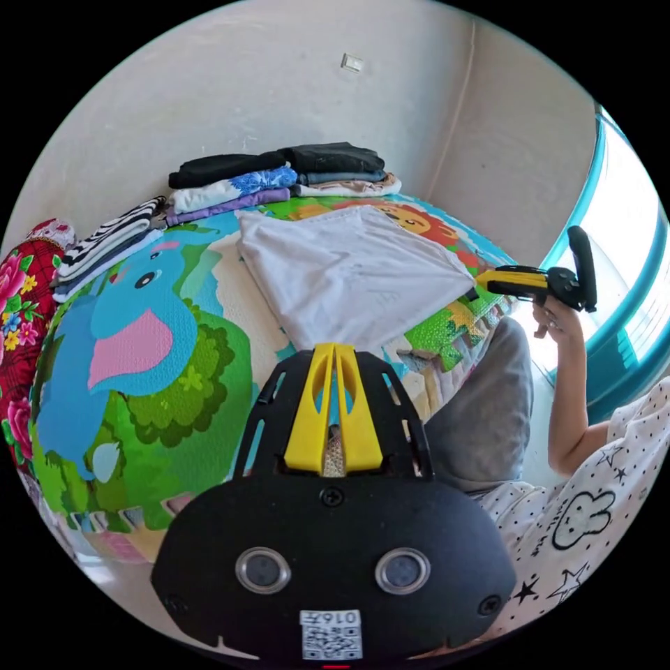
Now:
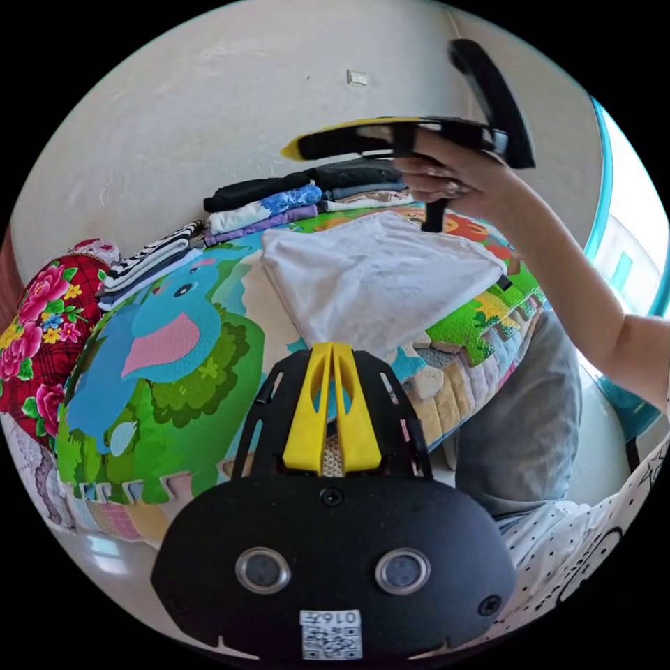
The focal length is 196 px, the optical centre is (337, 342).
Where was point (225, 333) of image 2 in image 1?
[204, 337]
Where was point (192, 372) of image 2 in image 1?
[172, 383]
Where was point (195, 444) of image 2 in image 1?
[193, 464]
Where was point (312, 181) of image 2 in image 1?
[287, 163]
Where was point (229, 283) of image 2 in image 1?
[198, 274]
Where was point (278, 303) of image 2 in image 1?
[258, 303]
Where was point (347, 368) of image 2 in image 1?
moved
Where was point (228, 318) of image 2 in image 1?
[204, 319]
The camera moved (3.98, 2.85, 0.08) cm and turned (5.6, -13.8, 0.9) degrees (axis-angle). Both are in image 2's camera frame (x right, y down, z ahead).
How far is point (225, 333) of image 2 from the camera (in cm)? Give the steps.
In image 1: (204, 337)
Lens distortion: too large to triangulate
Estimated depth ≈ 23.1 cm
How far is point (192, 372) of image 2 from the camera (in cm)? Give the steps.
In image 1: (172, 383)
Lens distortion: too large to triangulate
Estimated depth ≈ 19.5 cm
